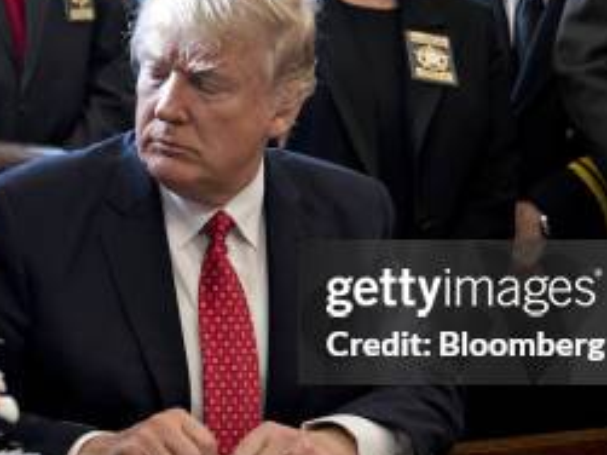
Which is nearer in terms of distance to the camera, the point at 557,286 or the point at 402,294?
the point at 402,294

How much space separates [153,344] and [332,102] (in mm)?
1102

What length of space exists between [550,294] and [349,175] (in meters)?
1.06

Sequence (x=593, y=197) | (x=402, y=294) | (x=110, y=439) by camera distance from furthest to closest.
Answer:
(x=593, y=197)
(x=402, y=294)
(x=110, y=439)

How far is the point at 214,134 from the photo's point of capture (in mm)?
2675

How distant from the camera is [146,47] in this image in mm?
2708

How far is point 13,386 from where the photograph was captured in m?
2.61

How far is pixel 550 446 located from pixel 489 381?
98cm

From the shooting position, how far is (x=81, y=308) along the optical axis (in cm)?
260

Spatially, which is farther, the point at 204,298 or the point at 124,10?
the point at 124,10

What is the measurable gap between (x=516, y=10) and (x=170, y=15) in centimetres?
164

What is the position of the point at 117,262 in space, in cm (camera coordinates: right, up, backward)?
(-25, -5, -264)

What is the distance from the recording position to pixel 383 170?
363 cm

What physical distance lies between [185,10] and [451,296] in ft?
3.39

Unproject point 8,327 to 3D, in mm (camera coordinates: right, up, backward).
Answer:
(-394, -135, -2588)

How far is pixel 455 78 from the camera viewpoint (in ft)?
12.1

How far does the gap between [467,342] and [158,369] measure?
1.18 metres

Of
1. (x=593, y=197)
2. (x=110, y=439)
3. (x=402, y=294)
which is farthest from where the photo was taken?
(x=593, y=197)

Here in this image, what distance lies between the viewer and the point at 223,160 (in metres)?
2.68

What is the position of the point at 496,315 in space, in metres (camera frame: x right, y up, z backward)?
(0.37, -0.17, -3.77)

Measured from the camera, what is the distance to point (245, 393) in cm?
261

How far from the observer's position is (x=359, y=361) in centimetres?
275

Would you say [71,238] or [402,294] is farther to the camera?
[402,294]
